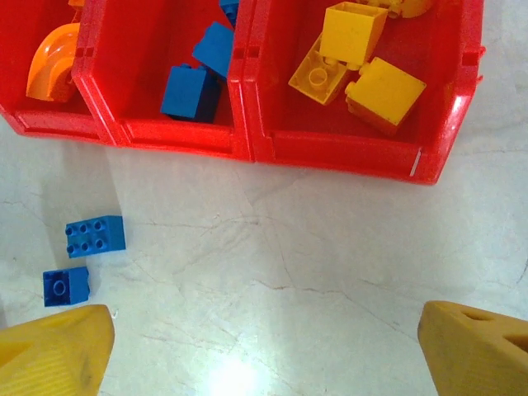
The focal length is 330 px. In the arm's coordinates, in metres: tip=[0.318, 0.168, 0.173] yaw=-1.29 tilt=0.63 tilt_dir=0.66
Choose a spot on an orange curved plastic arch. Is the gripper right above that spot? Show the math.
Orange curved plastic arch: pixel (50, 82)
Going straight down, the gripper lands at: (319, 270)
Gap right in the image ≈ -0.228 m
Gap up in the image ≈ 0.163 m
Image right, in the arm's axes = (cos(yaw), sin(yaw)) = (cos(-1.29), sin(-1.29)) = (0.277, -0.961)
Image up, in the arm's axes = (-sin(yaw), cos(yaw)) = (0.961, 0.277)
Move = gap right * image right + gap up * image up = -0.228 * (0.277, -0.961) + 0.163 * (0.961, 0.277) = (0.093, 0.264) m
Target = tip + move = (0.318, 0.168) + (0.093, 0.264) = (0.411, 0.432) m
Distance to move = sqrt(0.093^2 + 0.264^2) = 0.280 m
Lined up (within 0.02 m)? 0.280 >= 0.02, so no
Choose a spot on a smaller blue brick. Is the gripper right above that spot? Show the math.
Smaller blue brick: pixel (67, 288)
Going straight down, the gripper lands at: (319, 270)
Gap right in the image ≈ -0.222 m
Gap up in the image ≈ -0.019 m
Image right, in the arm's axes = (cos(yaw), sin(yaw)) = (cos(-1.29), sin(-1.29)) = (0.277, -0.961)
Image up, in the arm's axes = (-sin(yaw), cos(yaw)) = (0.961, 0.277)
Move = gap right * image right + gap up * image up = -0.222 * (0.277, -0.961) + (-0.019) * (0.961, 0.277) = (-0.080, 0.208) m
Target = tip + move = (0.318, 0.168) + (-0.080, 0.208) = (0.238, 0.376) m
Distance to move = sqrt((-0.080)^2 + 0.208^2) = 0.223 m
Lined up (within 0.02 m)? 0.223 >= 0.02, so no
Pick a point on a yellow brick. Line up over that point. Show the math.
Yellow brick: pixel (352, 28)
Going straight down, the gripper lands at: (319, 270)
Gap right in the image ≈ 0.031 m
Gap up in the image ≈ 0.153 m
Image right, in the arm's axes = (cos(yaw), sin(yaw)) = (cos(-1.29), sin(-1.29)) = (0.277, -0.961)
Image up, in the arm's axes = (-sin(yaw), cos(yaw)) = (0.961, 0.277)
Move = gap right * image right + gap up * image up = 0.031 * (0.277, -0.961) + 0.153 * (0.961, 0.277) = (0.156, 0.013) m
Target = tip + move = (0.318, 0.168) + (0.156, 0.013) = (0.474, 0.181) m
Distance to move = sqrt(0.156^2 + 0.013^2) = 0.157 m
Lined up before moving (within 0.02 m)? 0.157 >= 0.02, so no
